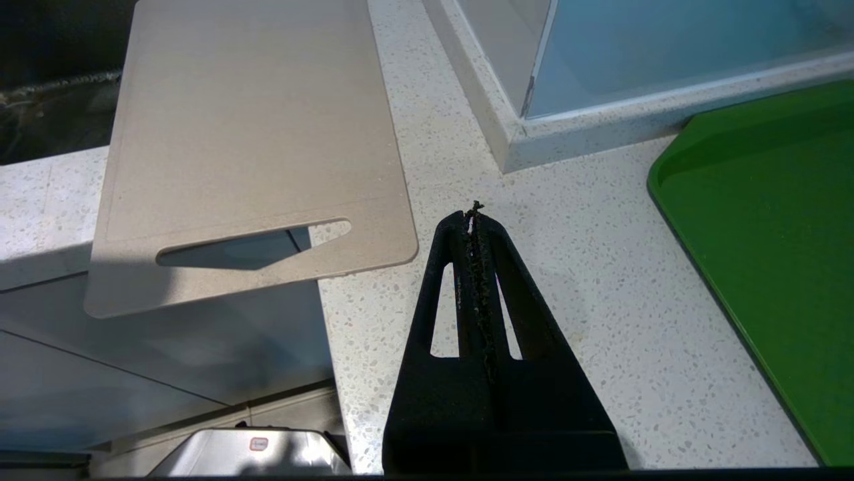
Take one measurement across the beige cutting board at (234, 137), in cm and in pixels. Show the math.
Real size: about 24.8 cm
Endpoints: (107, 161), (388, 110)
Size in pixels = sqrt((388 - 107)^2 + (161 - 110)^2) = 286 px
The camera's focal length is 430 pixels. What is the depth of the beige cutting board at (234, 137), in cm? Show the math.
Distance = focal length * real size / size in pixels = 430 * 24.8 / 286 = 37.3 cm
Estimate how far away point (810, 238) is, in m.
0.34
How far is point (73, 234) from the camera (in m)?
0.34
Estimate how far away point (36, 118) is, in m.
0.70
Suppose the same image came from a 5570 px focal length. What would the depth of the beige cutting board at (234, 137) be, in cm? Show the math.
Distance = focal length * real size / size in pixels = 5570 * 24.8 / 286 = 483.0 cm
